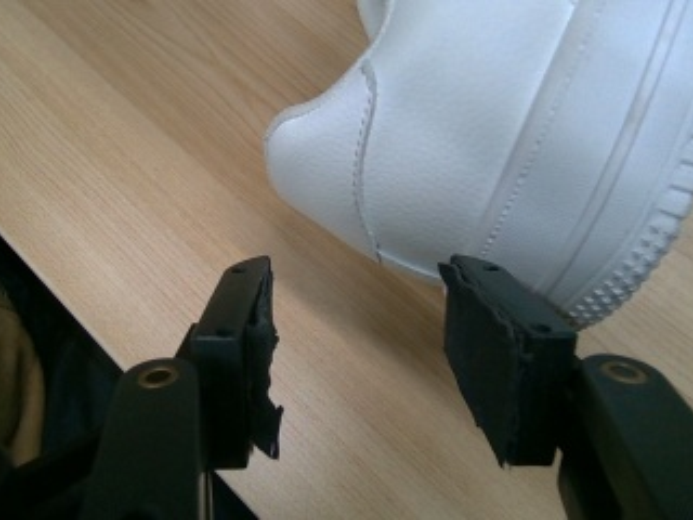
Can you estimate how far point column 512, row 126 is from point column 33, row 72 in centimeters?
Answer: 21.9
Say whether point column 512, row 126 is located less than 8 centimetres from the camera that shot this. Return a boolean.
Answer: false
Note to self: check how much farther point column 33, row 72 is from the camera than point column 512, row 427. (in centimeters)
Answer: 13.8
